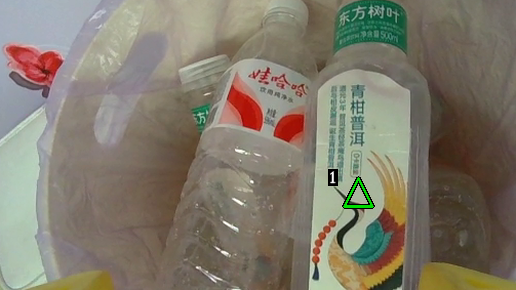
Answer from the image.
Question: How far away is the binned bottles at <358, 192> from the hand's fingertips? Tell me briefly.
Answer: Distance is 9.5 centimeters.

